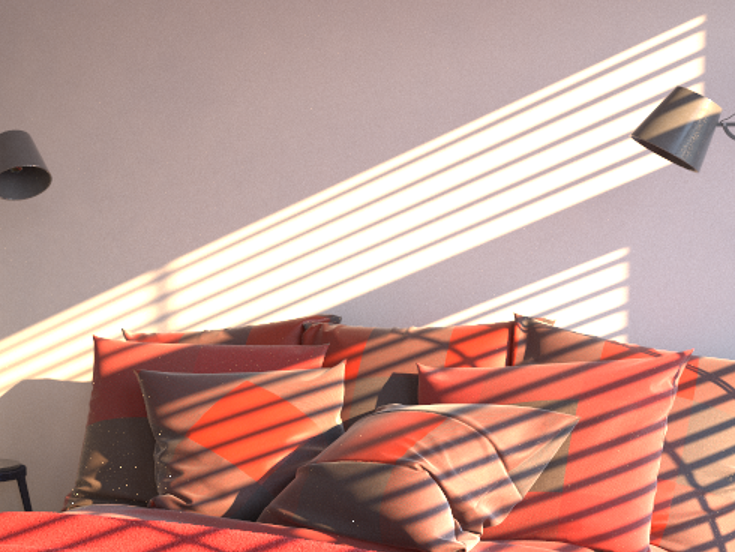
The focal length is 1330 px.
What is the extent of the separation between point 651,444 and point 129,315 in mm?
2027

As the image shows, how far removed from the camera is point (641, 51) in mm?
4006

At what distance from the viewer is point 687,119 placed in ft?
11.1

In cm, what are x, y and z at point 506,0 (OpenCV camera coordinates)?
(41, -81, 415)

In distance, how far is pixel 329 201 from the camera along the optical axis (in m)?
4.36

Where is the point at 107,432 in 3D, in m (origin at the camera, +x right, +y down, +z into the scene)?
(-0.76, 0.46, 3.84)

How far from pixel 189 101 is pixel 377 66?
0.68 meters

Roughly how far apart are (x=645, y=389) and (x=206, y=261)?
171cm

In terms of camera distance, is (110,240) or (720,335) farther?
(110,240)

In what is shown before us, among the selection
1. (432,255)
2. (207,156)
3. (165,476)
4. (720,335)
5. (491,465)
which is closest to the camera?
(491,465)

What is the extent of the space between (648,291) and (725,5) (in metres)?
0.82

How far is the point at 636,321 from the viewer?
4.01m

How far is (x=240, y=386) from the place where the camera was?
12.3 ft

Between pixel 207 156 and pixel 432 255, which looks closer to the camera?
pixel 432 255

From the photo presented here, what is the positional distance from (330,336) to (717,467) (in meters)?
1.20

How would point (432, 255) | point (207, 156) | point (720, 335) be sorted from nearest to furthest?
1. point (720, 335)
2. point (432, 255)
3. point (207, 156)

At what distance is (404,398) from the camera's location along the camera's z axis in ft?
12.5

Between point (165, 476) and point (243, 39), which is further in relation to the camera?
point (243, 39)

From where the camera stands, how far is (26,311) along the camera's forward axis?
4803 mm

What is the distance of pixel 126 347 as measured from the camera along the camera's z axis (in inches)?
158

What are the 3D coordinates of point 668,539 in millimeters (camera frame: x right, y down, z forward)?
(763, 671, 3416)

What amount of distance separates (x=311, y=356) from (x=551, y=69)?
1105 mm

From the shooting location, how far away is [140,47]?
461 cm
